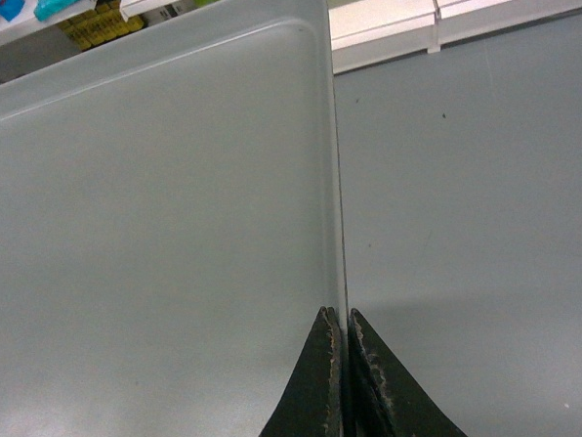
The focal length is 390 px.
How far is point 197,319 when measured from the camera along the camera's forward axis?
12.4 centimetres

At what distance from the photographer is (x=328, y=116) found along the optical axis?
0.449 feet

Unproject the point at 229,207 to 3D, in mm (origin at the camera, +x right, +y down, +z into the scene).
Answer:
(-22, -4, 141)

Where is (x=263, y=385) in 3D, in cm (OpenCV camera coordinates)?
(-0.7, 4.5, 10.5)

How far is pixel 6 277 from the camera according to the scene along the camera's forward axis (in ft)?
0.548

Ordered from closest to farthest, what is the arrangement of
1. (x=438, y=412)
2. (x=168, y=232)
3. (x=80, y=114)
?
(x=438, y=412) → (x=168, y=232) → (x=80, y=114)

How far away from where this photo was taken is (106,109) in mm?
199

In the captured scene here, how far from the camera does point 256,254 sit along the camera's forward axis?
12.6cm

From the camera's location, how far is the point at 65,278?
15.4 centimetres

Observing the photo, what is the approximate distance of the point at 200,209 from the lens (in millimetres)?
146

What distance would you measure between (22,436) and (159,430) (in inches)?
2.04

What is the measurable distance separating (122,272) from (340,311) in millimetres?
89

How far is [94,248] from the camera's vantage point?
0.511ft

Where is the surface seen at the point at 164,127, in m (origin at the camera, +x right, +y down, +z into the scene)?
(-0.056, -0.041, 0.177)

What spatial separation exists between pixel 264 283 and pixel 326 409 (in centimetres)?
5.7

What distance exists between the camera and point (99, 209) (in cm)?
16.7

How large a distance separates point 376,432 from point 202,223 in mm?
94

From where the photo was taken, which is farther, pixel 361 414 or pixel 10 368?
pixel 10 368

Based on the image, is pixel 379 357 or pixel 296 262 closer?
pixel 379 357

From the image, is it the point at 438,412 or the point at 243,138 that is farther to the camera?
the point at 243,138

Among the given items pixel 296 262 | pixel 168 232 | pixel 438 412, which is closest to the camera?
pixel 438 412

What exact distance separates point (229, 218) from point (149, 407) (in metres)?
0.065

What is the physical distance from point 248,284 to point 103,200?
0.087 meters
